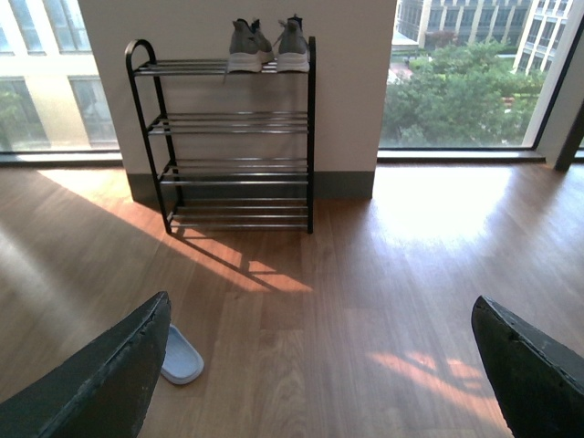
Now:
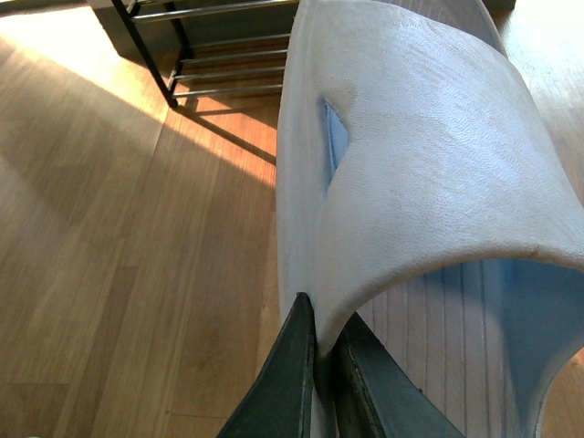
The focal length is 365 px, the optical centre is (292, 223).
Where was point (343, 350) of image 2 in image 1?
on the gripper
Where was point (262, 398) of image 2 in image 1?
on the gripper
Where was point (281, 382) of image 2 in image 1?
on the gripper
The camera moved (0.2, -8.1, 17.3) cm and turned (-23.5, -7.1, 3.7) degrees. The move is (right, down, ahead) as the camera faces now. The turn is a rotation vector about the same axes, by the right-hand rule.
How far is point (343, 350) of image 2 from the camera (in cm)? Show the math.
Same point in image 1: it moves with the camera, so can't triangulate
Depth ≈ 7.3 cm
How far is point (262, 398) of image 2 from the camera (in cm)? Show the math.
Same point in image 1: it moves with the camera, so can't triangulate
Depth ≈ 6.2 cm
